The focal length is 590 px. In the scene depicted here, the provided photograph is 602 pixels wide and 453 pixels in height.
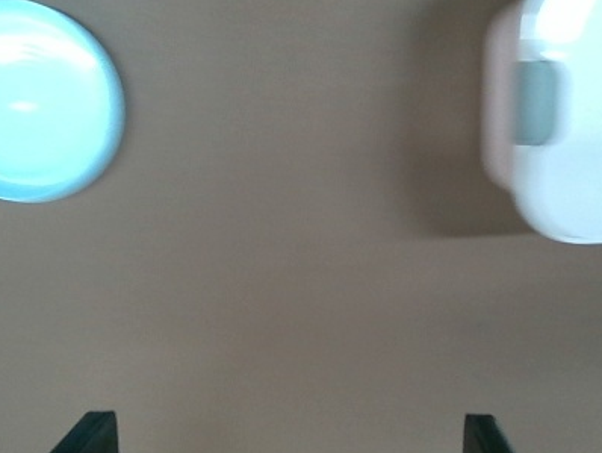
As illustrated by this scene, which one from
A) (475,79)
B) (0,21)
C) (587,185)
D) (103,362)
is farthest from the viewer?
(103,362)

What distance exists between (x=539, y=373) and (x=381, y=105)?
1.203 feet

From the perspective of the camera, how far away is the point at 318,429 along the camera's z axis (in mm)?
672

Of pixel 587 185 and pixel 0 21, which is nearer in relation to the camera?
pixel 587 185

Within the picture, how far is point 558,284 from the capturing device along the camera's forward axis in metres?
0.65

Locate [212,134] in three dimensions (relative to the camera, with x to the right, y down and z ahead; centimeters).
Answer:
(-8.7, -9.2, 58.7)

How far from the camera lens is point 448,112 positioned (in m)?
0.60

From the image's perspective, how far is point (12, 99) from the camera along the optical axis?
560 mm

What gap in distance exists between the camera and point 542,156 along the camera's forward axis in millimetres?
460

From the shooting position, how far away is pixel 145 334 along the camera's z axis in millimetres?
629

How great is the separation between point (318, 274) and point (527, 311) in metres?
0.25

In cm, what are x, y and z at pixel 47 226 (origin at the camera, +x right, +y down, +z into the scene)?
(-25.2, 0.0, 59.5)

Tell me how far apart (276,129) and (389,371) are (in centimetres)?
29.9

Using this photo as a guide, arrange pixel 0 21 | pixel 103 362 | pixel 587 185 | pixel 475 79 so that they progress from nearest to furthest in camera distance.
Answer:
pixel 587 185 < pixel 0 21 < pixel 475 79 < pixel 103 362

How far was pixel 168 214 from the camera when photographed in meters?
0.60

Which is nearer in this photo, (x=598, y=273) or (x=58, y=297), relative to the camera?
(x=58, y=297)

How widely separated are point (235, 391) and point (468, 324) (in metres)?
0.27

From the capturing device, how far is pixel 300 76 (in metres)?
0.58

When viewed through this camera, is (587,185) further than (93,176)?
No

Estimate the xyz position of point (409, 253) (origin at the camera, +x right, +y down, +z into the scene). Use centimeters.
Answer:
(11.8, 2.9, 63.1)

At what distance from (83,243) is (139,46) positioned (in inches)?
7.99

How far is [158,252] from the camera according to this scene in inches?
23.99

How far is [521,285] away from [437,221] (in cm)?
12.6
